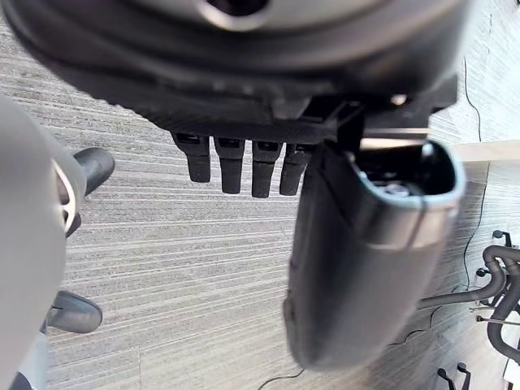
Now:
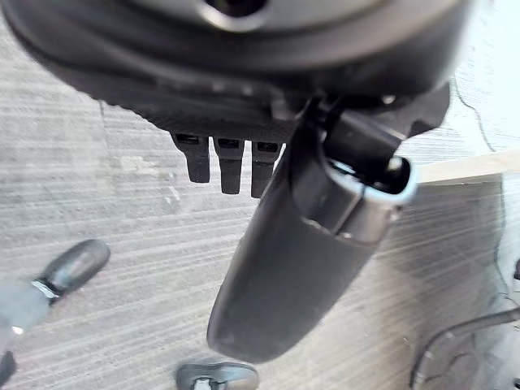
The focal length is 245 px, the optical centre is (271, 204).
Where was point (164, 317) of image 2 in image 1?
[165, 241]
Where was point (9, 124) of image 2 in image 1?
hidden
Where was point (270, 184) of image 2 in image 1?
on the gripper
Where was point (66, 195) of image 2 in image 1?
[86, 105]
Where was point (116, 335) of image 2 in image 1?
[119, 248]
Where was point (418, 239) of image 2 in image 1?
hidden
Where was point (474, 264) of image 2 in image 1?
[445, 254]
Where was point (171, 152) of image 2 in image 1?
hidden
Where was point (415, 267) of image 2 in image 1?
hidden
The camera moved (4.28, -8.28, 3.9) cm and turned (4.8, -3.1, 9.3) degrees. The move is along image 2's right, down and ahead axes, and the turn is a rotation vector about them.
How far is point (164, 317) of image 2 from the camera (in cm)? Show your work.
In image 1: (165, 241)
Lens distortion: small
Without the rotation = (165, 241) rotated by (-4.8, 3.1, -9.3) degrees = (187, 277)
Disparity in y = 277 - 317 = -40 px
Pixels from centre = 277 - 204 = 73 px
Depth = (focal length × move down - pixels from centre × move ahead) / disparity = (245 × (-8.28) - 73 × 3.9) / (-40) = (-2028.6 - 284.7) / (-40) = -2313.3 / (-40) = 57.8 cm
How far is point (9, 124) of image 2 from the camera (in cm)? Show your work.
In image 1: hidden, so can't triangulate
Estimated depth ≈ 48.5 cm
